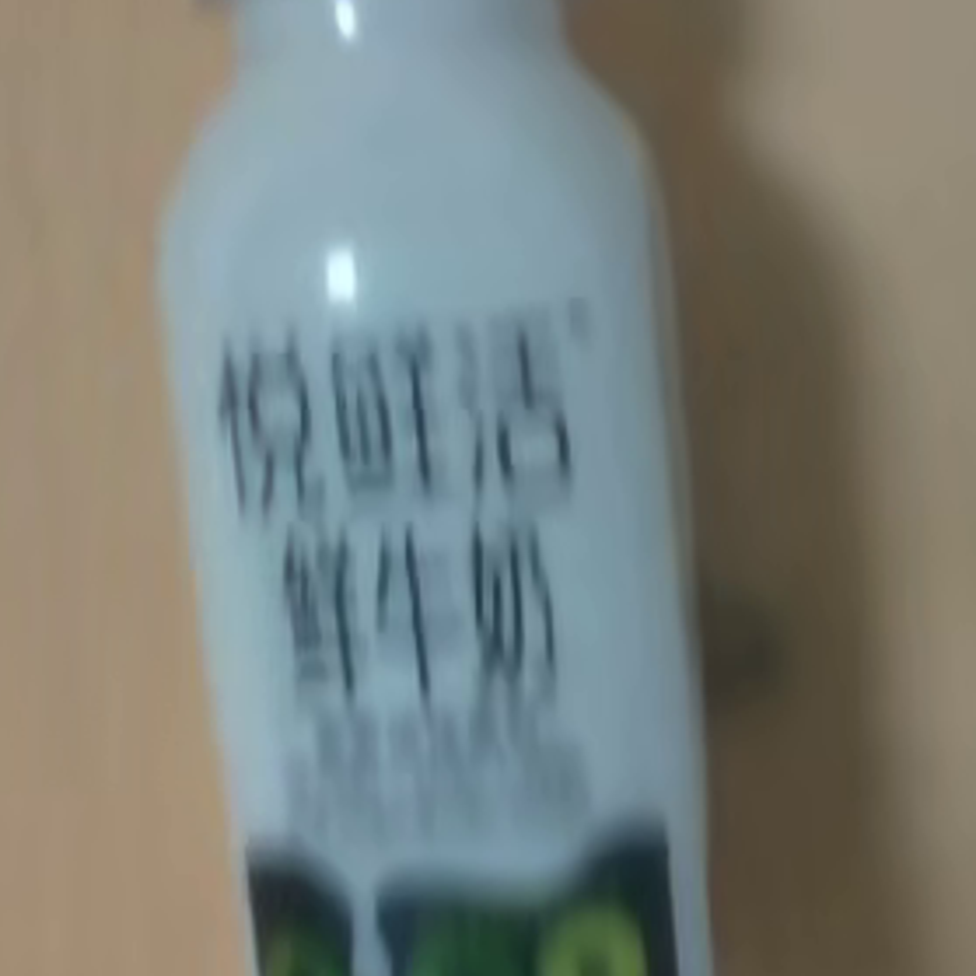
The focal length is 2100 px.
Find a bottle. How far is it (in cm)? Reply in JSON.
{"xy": [435, 491], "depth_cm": 20.5}
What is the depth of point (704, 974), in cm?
22.6
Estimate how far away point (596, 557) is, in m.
0.211
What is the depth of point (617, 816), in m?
0.214
